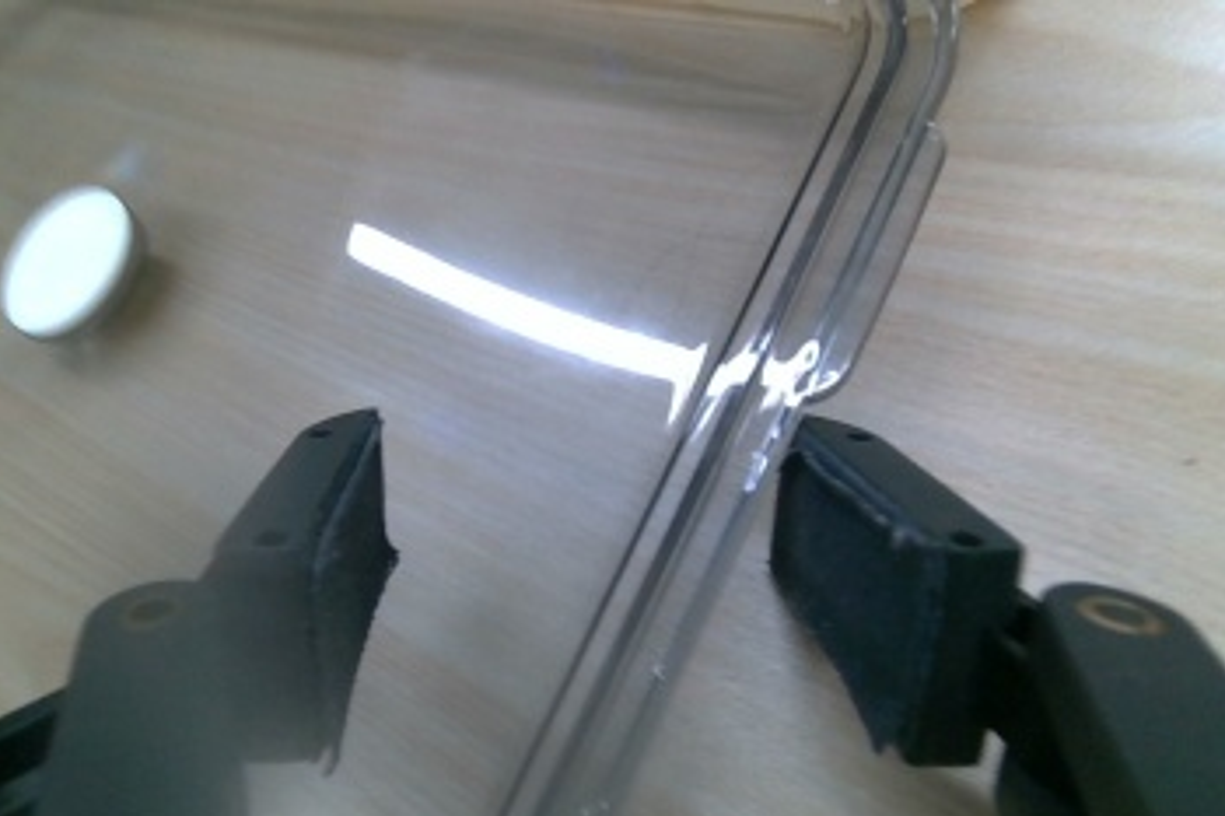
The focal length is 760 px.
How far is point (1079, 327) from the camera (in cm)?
10.8
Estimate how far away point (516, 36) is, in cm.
17.2
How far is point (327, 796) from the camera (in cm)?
11.3
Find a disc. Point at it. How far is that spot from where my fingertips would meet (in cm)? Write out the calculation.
Where the fingertips would meet: pixel (573, 464), depth ≈ 11.2 cm
Disc: pixel (71, 264), depth ≈ 16.9 cm
Ahead = object depth - fingertip depth = 16.9 - 11.2 = 5.7 cm
Right of the fingertips ≈ -10.7 cm
Down from the fingertips ≈ -4.1 cm
Straight-line distance = sqrt(ahead^2 + right^2 + down^2) = sqrt(5.7^2 + (-10.7)^2 + (-4.1)^2) = 12.8 cm
